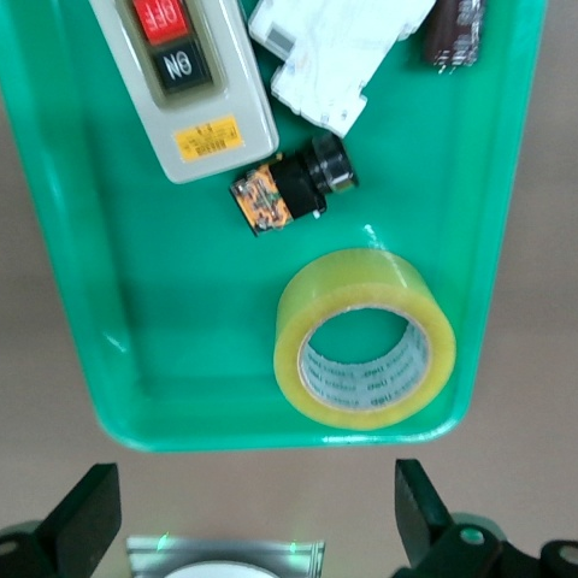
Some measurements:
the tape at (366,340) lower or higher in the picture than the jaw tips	higher
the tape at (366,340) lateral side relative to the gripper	right
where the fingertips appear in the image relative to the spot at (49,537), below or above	above
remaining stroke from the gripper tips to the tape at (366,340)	17.6cm
